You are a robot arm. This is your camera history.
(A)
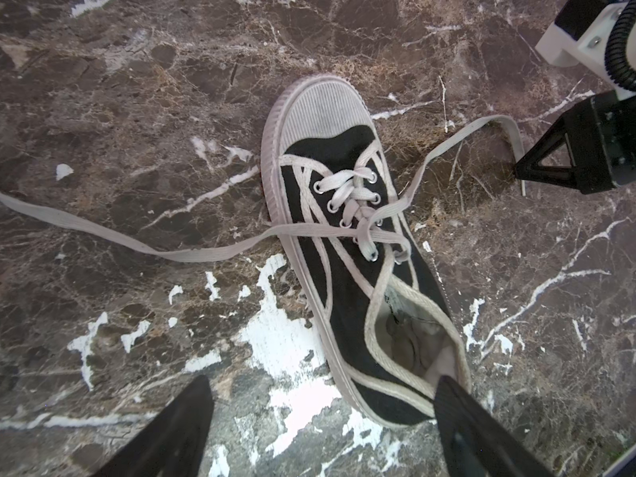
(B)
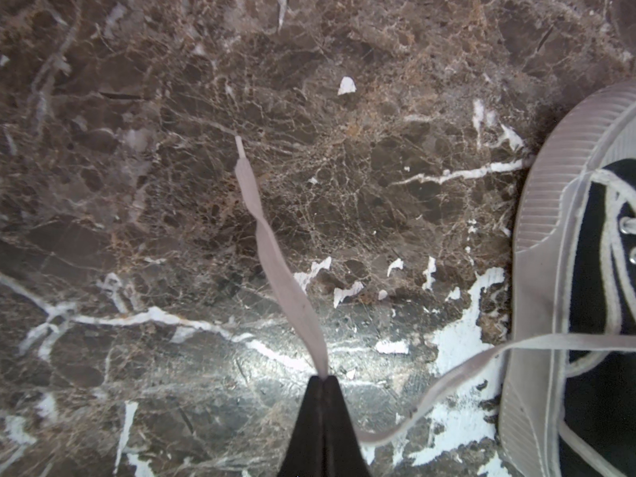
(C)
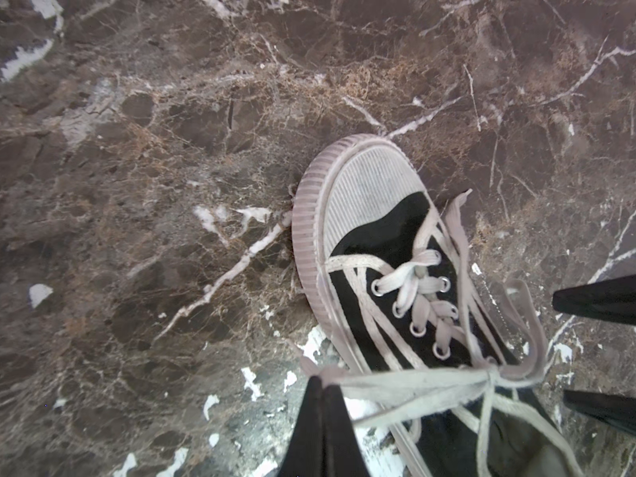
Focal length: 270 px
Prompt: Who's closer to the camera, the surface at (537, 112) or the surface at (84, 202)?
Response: The surface at (84, 202).

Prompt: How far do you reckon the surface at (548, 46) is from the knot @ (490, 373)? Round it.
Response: About 0.32 metres.

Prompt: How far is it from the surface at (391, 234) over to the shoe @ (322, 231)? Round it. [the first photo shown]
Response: About 0.04 metres.

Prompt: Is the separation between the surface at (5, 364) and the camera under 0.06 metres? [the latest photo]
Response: No.

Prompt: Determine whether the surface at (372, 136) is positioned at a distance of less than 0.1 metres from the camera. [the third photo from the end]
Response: No.

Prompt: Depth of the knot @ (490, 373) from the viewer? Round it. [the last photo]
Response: About 0.13 metres.

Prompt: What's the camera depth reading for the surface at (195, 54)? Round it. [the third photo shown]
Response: About 0.16 metres.

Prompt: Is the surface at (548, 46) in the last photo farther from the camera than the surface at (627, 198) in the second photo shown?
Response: Yes.

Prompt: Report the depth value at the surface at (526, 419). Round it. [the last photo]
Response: About 0.14 metres.

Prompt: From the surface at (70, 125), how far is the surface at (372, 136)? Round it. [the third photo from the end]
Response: About 0.21 metres.

